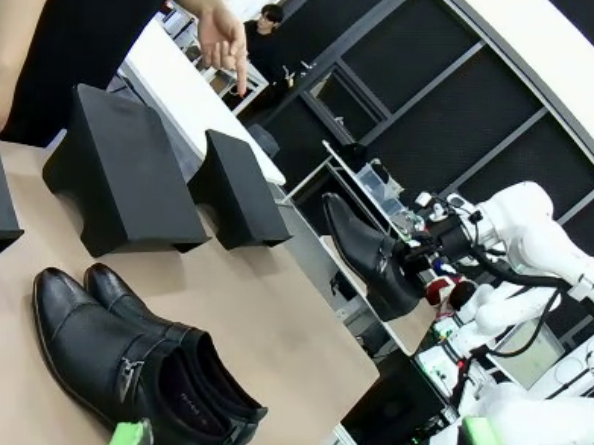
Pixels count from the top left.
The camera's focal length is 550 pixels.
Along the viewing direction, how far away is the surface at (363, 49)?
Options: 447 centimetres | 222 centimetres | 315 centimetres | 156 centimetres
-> 447 centimetres
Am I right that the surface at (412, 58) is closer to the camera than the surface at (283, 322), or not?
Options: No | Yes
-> No
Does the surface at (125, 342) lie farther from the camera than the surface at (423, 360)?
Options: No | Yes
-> No
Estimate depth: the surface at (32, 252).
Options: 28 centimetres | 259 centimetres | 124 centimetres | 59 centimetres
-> 59 centimetres
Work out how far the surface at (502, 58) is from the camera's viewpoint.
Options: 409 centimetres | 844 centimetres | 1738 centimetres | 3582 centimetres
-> 409 centimetres
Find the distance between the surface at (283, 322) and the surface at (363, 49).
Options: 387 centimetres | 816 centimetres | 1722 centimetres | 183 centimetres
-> 387 centimetres
